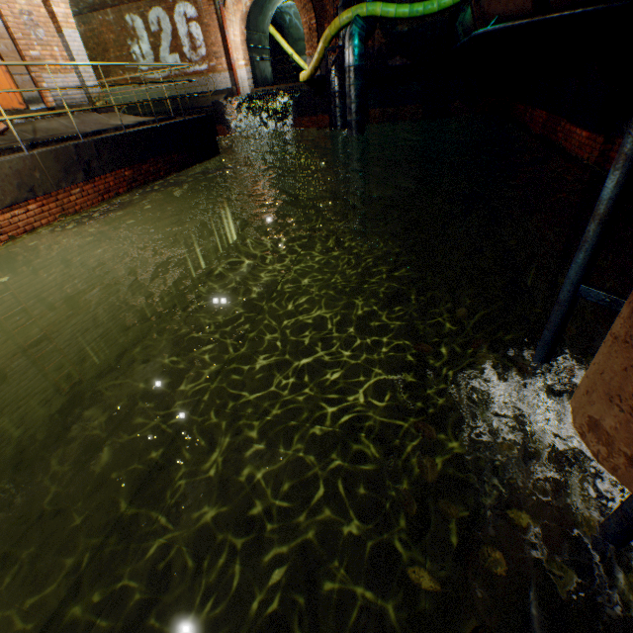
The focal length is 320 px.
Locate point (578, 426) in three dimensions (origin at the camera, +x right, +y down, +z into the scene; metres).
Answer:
(1.41, 0.59, 1.71)

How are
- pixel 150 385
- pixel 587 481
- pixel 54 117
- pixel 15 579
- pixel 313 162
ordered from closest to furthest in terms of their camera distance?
pixel 587 481 → pixel 15 579 → pixel 150 385 → pixel 54 117 → pixel 313 162

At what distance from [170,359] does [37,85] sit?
7.37 meters

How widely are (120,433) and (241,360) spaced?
3.05 meters

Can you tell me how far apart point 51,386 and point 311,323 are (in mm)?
6232

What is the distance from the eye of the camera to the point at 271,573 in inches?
188

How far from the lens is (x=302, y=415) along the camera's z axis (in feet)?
22.2

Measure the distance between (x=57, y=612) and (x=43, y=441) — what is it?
288 centimetres

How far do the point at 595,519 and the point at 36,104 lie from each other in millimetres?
11971

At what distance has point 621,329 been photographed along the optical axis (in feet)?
4.73

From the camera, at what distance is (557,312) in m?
1.91

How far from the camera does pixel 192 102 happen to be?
16.8 meters

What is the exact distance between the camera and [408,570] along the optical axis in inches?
52.8

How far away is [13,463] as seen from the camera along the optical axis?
5.75 meters

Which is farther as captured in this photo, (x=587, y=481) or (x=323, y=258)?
(x=323, y=258)

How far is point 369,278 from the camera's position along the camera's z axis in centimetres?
1140

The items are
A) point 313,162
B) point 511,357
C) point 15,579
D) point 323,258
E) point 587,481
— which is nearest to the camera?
point 587,481

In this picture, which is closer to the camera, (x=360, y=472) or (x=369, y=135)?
(x=360, y=472)

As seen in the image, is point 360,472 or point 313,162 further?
point 313,162

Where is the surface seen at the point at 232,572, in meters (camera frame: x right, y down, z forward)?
(-1.28, 3.91, 4.84)

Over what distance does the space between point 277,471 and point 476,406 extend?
13.3 ft

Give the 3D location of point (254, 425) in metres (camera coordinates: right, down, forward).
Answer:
(-1.31, 2.31, 6.70)

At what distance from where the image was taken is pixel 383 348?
27.5 feet
